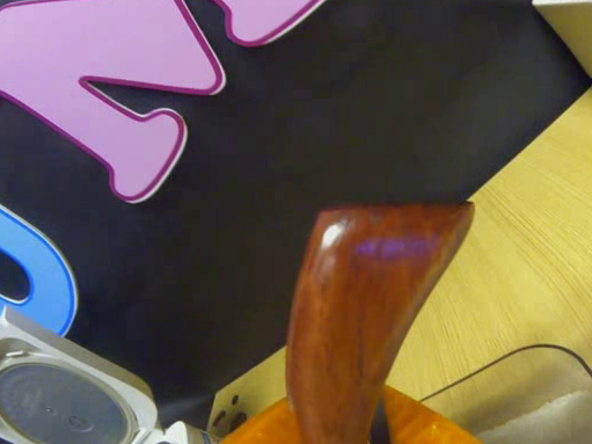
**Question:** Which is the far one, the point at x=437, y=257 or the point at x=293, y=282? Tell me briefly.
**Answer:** Probably the point at x=293, y=282.

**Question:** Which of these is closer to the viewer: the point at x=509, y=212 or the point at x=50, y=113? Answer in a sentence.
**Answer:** Pretty sure it's the point at x=50, y=113.

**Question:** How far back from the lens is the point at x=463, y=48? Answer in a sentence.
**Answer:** The camera is 0.344 m from the point at x=463, y=48.

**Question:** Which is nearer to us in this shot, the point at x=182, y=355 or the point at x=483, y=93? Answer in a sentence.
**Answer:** The point at x=483, y=93 sits closer.

